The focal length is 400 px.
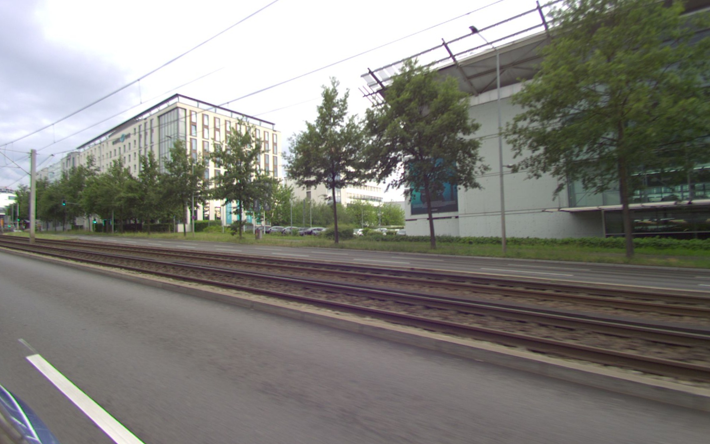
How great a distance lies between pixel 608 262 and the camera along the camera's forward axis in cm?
1800

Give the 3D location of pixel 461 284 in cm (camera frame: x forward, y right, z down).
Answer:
(1067, 279, 158)

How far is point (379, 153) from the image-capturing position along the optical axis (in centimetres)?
2454

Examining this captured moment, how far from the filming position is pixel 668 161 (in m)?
16.3

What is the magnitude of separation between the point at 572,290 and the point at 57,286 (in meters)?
11.9

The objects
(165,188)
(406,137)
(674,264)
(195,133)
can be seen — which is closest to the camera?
(674,264)

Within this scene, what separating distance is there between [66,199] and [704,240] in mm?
91299

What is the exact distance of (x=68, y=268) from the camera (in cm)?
1301

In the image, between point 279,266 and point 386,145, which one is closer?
point 279,266

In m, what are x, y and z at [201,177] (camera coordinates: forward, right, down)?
(46.42, -18.11, -5.17)

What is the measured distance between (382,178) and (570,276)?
13791 millimetres

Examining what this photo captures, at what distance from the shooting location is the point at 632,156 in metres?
17.3

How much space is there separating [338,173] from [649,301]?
74.0 ft

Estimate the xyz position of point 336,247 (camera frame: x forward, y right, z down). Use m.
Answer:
(29.01, -1.38, 1.79)

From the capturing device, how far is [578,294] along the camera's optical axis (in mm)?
8957

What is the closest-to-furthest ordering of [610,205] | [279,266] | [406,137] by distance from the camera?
[279,266] < [406,137] < [610,205]

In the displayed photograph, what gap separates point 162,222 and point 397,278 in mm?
67650

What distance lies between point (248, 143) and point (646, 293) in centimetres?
3660

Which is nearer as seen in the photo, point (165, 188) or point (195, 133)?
point (165, 188)

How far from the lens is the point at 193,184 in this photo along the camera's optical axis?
46689mm

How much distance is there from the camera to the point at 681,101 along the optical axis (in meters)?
14.2

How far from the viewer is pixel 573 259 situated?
1899 centimetres
